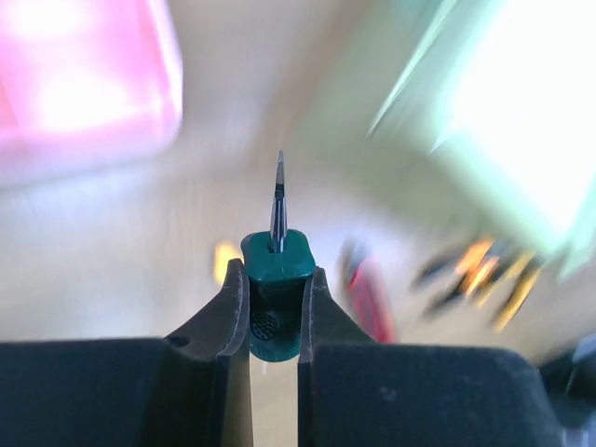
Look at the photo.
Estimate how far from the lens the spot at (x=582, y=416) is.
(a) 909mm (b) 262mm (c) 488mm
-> (c)
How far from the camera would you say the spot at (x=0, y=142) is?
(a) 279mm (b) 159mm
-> (a)
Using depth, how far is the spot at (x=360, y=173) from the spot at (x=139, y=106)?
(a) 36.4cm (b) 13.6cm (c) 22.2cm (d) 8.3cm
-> (c)
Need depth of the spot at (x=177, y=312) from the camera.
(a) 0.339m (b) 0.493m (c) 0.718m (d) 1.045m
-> (a)
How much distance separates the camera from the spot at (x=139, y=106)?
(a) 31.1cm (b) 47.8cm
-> (a)
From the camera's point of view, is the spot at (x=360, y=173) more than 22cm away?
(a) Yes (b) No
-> (a)
